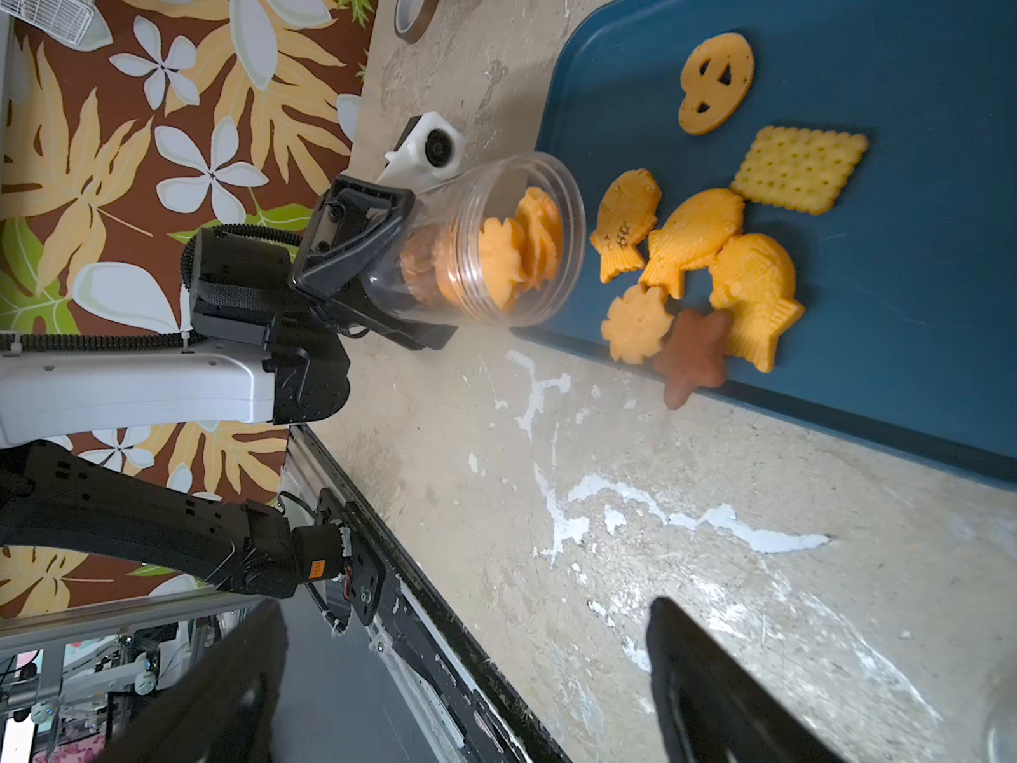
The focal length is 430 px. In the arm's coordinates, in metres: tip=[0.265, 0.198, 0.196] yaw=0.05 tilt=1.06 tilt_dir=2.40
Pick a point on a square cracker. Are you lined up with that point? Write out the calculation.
Square cracker: at (796, 168)
Spot straight below the gripper: (763, 545)
Error right in the image ≈ 0.038 m
Error up in the image ≈ 0.162 m
Image right, in the arm's axes = (cos(yaw), sin(yaw)) = (cos(0.05), sin(0.05)) = (0.999, 0.050)
Image up, in the arm's axes = (-sin(yaw), cos(yaw)) = (-0.050, 0.999)
Move = error right × image right + error up × image up = 0.038 × (0.999, 0.050) + 0.162 × (-0.050, 0.999) = (0.030, 0.164) m
Target = tip + move = (0.265, 0.198) + (0.030, 0.164) = (0.295, 0.362) m
Distance to move = √(0.030² + 0.164²) = 0.167 m
Lined up (within 0.02 m)? 0.167 ≥ 0.02, so no
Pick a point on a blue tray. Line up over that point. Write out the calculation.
Blue tray: at (928, 351)
Spot straight below the gripper: (763, 545)
Error right in the image ≈ 0.067 m
Error up in the image ≈ 0.076 m
Image right, in the arm's axes = (cos(yaw), sin(yaw)) = (cos(0.05), sin(0.05)) = (0.999, 0.050)
Image up, in the arm's axes = (-sin(yaw), cos(yaw)) = (-0.050, 0.999)
Move = error right × image right + error up × image up = 0.067 × (0.999, 0.050) + 0.076 × (-0.050, 0.999) = (0.063, 0.079) m
Target = tip + move = (0.265, 0.198) + (0.063, 0.079) = (0.328, 0.277) m
Distance to move = √(0.063² + 0.079²) = 0.101 m
Lined up before moving (within 0.02 m)? 0.101 ≥ 0.02, so no
